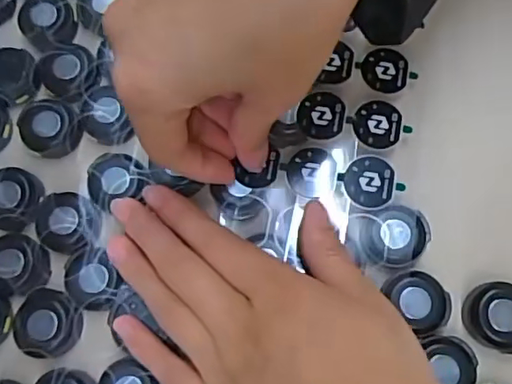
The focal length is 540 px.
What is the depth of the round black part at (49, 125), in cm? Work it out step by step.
Endpoints: (18, 129), (83, 129)
Real span ≈ 3.3 cm
Span in the image = 83 - 18 = 65 px
Distance = focal length × real span / span in the image = 540 × 3.3 / 65 = 27.4 cm
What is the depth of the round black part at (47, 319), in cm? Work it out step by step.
Endpoints: (47, 288), (47, 358)
Real span ≈ 3.3 cm
Span in the image = 358 - 288 = 70 px
Distance = focal length × real span / span in the image = 540 × 3.3 / 70 = 25.5 cm
